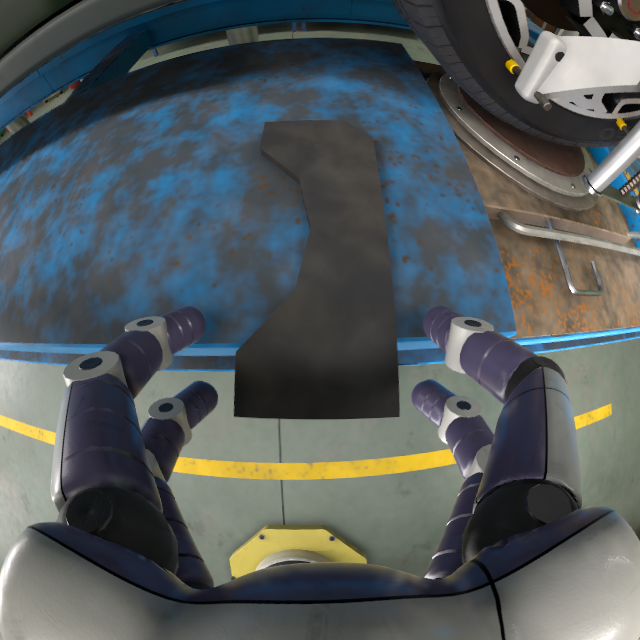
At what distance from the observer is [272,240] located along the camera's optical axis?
0.258 meters

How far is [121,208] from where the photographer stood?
0.272 m

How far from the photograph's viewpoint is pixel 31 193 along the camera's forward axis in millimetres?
292

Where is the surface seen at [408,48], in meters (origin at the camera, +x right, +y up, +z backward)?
(0.890, 2.731, -1.958)

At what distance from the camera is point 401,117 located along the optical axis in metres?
0.312

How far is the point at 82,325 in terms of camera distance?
0.234 m

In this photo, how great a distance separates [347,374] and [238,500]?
3.609 ft

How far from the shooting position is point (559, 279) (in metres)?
0.309

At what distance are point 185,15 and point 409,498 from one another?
2.319 meters

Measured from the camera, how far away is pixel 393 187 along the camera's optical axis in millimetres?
277

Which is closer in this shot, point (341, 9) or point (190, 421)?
point (190, 421)

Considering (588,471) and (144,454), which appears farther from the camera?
(588,471)

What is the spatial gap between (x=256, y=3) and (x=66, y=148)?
1145 millimetres

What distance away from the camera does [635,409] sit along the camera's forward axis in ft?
3.482

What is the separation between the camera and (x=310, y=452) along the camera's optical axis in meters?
1.061

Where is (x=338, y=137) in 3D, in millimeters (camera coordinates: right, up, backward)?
(21, 203, -283)

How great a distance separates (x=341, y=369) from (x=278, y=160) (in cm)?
21.8

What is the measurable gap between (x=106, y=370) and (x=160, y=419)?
7.7 centimetres

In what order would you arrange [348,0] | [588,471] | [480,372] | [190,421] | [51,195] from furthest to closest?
[588,471]
[348,0]
[51,195]
[190,421]
[480,372]

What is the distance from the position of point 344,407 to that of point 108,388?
162 millimetres

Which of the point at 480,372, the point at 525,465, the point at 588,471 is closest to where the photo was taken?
the point at 525,465

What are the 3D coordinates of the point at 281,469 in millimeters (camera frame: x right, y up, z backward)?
(-151, -585, -1041)

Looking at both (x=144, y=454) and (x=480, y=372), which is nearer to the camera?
(x=144, y=454)
